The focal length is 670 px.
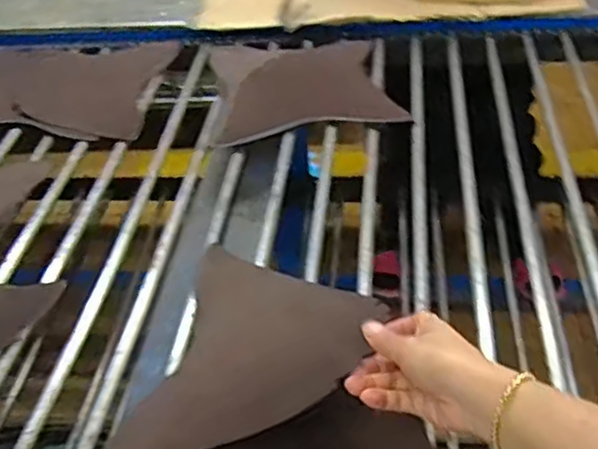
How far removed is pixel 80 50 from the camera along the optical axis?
1.107 metres

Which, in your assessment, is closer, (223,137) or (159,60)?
(223,137)

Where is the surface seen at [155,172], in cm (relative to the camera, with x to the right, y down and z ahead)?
(-18.5, -6.8, 86.8)

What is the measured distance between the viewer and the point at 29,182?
0.864 metres

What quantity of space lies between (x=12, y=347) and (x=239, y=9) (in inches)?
27.33

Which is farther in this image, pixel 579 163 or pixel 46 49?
pixel 46 49

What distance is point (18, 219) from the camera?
2.683 ft

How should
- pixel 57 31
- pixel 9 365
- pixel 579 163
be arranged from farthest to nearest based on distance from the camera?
pixel 57 31, pixel 579 163, pixel 9 365

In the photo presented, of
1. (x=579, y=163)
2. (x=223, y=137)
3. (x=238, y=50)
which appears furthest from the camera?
(x=238, y=50)

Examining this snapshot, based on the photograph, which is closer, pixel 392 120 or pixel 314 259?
pixel 314 259

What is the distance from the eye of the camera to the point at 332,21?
1.085 metres

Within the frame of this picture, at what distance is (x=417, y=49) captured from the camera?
102.3 cm

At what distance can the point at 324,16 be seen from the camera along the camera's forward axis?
110.0 cm

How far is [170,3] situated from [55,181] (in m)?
0.506

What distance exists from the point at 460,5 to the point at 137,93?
1.726 ft

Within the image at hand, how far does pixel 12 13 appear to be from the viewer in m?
1.220

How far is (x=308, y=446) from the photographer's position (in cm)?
55.2

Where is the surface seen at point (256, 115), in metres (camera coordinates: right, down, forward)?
(-0.058, -0.150, 0.924)

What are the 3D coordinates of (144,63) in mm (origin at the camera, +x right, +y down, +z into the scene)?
(-246, -257, 1066)

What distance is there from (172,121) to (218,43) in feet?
0.710

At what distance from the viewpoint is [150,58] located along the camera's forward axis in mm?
1074

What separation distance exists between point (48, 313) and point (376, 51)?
61.9cm

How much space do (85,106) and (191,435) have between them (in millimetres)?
586
